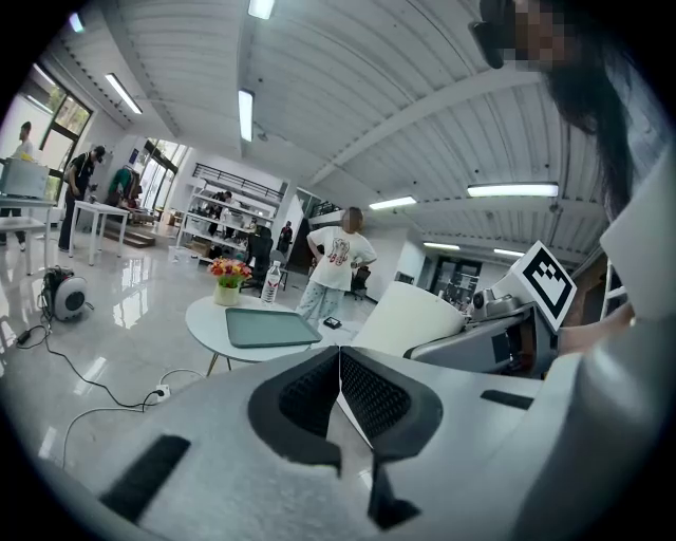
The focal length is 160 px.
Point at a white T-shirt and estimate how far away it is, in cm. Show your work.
Position in the image: (343, 248)
Opposite edges: (342, 229), (342, 290)
Span in pixels = 290 - 229 = 61 px
Physical span ≈ 60.9 cm
Depth = focal length · physical span / span in pixels = 160 · 60.9 / 61 = 159.7 cm
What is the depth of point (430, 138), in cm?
156.9
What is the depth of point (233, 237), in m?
3.450
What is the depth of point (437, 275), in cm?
552.0
